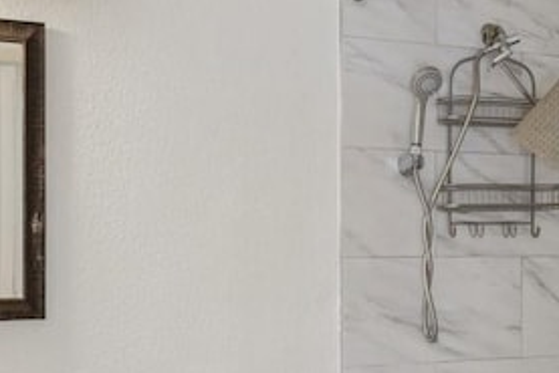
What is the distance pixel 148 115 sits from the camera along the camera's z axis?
2369 millimetres

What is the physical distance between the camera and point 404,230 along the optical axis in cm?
265

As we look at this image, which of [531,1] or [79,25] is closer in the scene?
[79,25]

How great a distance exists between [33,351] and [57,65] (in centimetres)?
71

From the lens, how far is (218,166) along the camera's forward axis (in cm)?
244

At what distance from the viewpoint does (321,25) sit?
103 inches

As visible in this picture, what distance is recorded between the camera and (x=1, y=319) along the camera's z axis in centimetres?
215

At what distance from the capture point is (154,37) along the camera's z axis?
239 cm

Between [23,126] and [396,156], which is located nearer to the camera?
[23,126]

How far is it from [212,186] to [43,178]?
0.45 m

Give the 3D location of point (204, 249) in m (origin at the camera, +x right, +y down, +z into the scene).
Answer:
(-0.20, 0.16, 2.41)

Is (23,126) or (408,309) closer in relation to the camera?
(23,126)

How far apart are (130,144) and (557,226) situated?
1.38 m

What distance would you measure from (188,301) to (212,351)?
151mm

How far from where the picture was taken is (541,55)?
2912mm

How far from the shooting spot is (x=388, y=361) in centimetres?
260

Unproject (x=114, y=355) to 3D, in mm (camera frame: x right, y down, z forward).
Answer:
(-418, 427, 2281)

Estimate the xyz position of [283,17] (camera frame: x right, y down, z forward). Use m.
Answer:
(0.01, -0.46, 2.56)

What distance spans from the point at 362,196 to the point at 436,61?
468mm

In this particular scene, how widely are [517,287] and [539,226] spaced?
20 cm

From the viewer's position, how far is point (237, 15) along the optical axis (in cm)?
250
